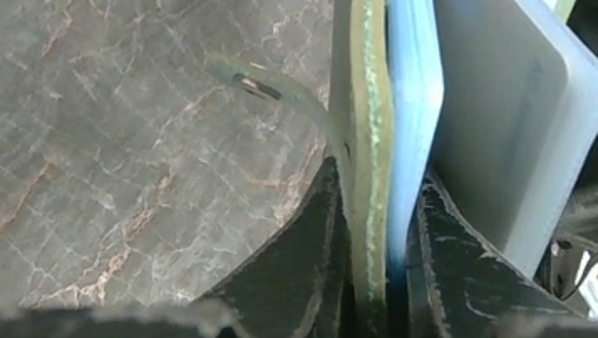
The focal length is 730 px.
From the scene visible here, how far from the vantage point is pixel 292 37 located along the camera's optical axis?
0.350 meters

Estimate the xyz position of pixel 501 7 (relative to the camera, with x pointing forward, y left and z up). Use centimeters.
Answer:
(10.2, -3.0, 2.4)

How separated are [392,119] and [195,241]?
205 mm

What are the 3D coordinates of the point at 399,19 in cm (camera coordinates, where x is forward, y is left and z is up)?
(9.6, -1.4, 2.0)

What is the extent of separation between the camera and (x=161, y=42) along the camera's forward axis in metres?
0.297

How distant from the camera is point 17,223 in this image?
0.803 feet

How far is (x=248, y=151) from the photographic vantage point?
0.317 m

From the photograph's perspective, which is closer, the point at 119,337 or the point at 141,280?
the point at 119,337

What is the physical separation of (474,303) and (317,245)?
27 millimetres

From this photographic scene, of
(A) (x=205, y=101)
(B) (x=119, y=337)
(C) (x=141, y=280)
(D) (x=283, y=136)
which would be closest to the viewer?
(B) (x=119, y=337)

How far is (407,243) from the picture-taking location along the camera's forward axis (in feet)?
0.322

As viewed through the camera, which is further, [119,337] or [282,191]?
[282,191]

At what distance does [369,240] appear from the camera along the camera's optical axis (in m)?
0.096

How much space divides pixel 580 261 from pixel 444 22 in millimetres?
414

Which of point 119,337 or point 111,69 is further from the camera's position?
point 111,69

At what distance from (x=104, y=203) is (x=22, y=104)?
4.3cm

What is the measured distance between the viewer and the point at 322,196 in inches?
4.74

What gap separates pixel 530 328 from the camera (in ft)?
0.112

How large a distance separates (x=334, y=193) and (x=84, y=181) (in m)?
0.163

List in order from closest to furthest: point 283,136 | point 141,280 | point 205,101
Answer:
point 141,280 < point 205,101 < point 283,136

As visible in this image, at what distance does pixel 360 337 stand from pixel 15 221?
174 mm

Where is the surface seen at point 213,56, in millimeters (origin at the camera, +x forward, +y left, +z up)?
(313, 36, 49)

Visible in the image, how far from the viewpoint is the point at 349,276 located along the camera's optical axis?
95mm
